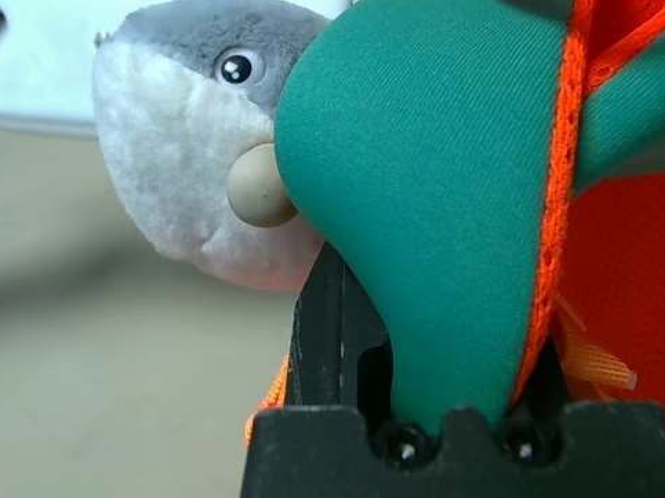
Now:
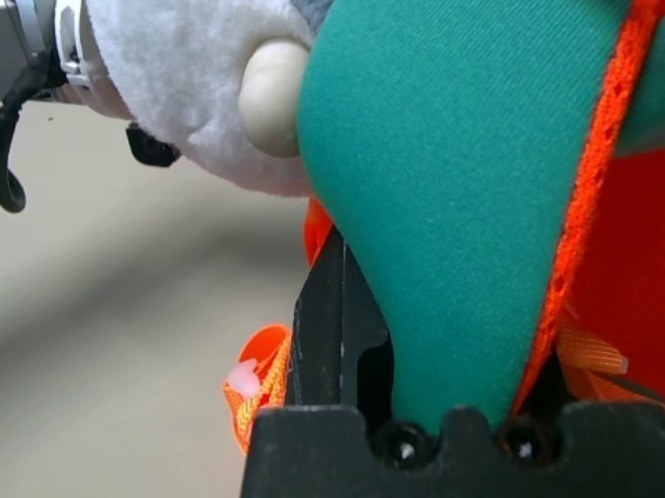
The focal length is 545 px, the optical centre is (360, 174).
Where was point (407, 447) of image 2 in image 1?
on the gripper
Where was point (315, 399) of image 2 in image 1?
on the gripper
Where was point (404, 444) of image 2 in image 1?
on the gripper
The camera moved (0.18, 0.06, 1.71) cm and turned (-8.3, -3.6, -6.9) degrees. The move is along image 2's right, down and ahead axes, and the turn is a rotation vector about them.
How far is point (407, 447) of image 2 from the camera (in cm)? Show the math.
Match in image 1: it moves with the camera, so can't triangulate
Estimated depth ≈ 6.4 cm
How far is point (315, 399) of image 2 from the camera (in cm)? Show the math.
Match in image 1: it moves with the camera, so can't triangulate
Estimated depth ≈ 7.2 cm
